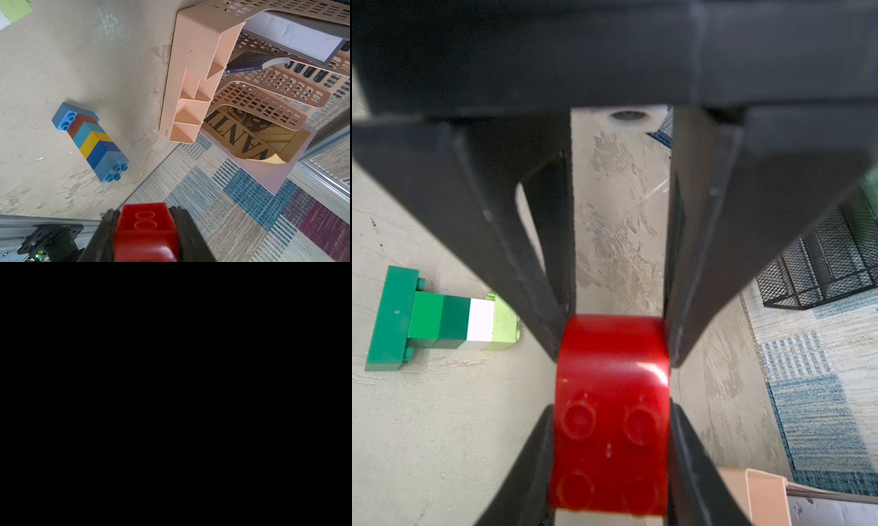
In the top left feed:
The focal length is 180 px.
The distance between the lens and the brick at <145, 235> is 7.8 cm.
